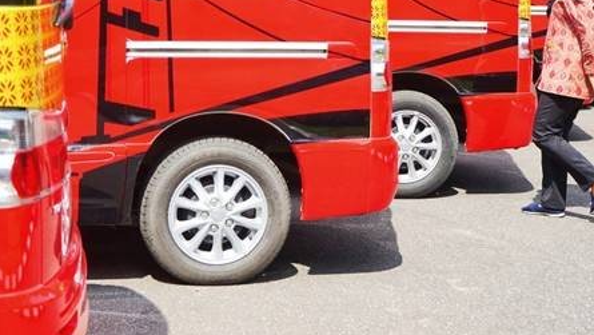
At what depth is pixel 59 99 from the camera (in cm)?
367

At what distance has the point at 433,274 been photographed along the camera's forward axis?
638cm

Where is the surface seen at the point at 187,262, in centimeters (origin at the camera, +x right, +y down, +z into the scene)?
(-54, 46, 589)

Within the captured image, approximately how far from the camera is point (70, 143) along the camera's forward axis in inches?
222

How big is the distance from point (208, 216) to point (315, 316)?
0.75 m

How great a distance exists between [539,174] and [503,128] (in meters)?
1.47

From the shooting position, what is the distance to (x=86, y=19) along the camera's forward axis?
5574mm

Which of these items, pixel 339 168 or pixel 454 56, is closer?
pixel 339 168

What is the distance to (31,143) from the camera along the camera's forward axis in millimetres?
3318

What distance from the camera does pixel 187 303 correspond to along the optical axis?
5.70m

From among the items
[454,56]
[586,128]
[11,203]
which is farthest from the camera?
[586,128]

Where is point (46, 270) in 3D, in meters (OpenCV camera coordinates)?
(-0.71, 0.29, 3.42)

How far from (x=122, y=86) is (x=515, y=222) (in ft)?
10.5

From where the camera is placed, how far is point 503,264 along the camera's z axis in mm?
6609

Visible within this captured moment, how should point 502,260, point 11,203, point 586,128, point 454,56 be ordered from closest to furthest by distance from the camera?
1. point 11,203
2. point 502,260
3. point 454,56
4. point 586,128

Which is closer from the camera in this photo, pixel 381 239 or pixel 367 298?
pixel 367 298

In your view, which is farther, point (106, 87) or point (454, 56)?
point (454, 56)

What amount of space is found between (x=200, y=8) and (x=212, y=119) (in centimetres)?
54

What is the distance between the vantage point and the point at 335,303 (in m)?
5.79

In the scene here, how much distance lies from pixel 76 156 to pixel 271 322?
1.20m

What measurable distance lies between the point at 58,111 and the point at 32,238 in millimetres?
454

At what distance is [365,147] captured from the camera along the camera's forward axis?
19.6 ft

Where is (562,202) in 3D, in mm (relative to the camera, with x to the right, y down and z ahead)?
(1751, 229, 7940)
